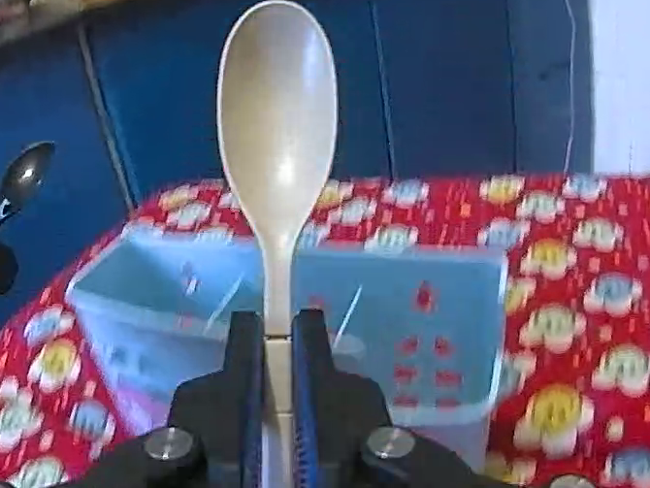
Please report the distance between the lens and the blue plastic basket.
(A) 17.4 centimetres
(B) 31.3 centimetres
(B) 31.3 centimetres

